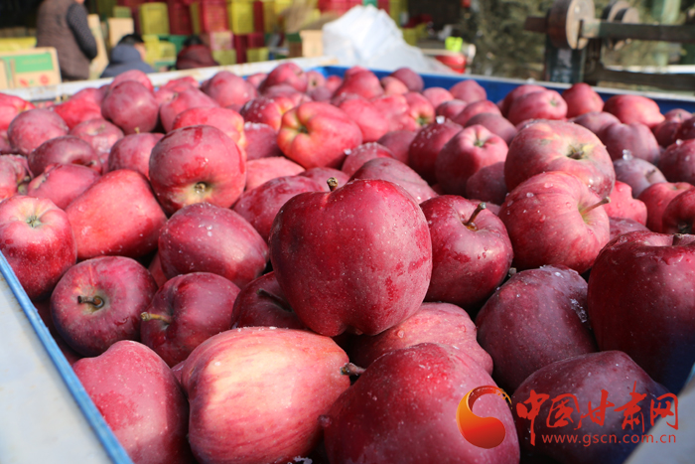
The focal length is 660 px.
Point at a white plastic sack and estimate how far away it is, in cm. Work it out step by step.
Location: (373, 43)
Endpoints: (324, 25), (450, 70)
Size in the image = sqrt((450 - 324)^2 + (70 - 25)^2) = 134 px
Actual size ≈ 70.0 cm
Distance from the camera = focal length * actual size / size in the image = 660 * 70.0 / 134 = 344.8 cm
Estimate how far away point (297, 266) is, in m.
1.27
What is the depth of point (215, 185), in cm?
157.9
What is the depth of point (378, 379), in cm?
120.7
